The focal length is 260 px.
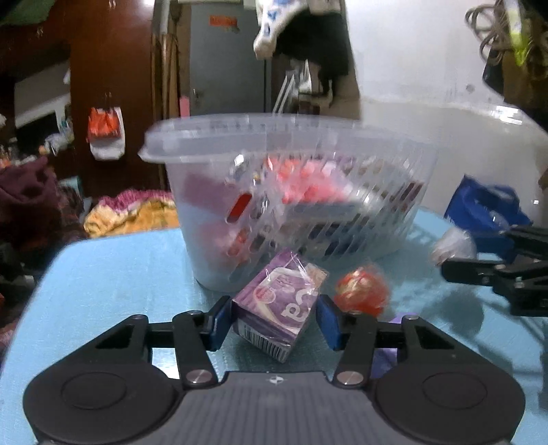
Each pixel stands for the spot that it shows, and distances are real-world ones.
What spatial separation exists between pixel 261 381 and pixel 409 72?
3.498ft

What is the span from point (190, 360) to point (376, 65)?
121.7 cm

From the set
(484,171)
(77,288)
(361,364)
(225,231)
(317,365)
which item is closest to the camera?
(361,364)

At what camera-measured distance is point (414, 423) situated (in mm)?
40

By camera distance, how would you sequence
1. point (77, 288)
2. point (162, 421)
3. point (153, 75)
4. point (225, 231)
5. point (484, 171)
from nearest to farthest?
point (162, 421) → point (225, 231) → point (77, 288) → point (484, 171) → point (153, 75)

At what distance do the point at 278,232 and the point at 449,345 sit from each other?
145mm

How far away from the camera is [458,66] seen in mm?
498

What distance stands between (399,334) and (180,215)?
0.158 metres

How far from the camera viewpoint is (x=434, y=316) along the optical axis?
189 mm

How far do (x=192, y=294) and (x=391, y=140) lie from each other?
20.4 cm

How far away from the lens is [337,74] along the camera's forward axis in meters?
1.030

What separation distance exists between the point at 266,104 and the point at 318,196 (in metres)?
2.549

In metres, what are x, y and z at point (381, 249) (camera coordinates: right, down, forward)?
(0.118, 0.006, 0.264)

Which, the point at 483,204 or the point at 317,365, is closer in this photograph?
the point at 317,365

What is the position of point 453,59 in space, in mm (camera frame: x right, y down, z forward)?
(574, -592, 497)

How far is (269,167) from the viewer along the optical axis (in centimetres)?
15.7

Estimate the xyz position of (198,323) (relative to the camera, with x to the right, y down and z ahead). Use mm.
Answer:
(-33, 35, 104)

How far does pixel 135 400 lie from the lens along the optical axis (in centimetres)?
4.7

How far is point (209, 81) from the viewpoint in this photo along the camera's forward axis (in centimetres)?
201.1

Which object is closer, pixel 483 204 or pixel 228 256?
pixel 228 256

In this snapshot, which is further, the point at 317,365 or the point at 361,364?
the point at 317,365

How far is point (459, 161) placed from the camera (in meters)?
0.625

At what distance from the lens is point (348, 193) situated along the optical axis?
0.650 feet
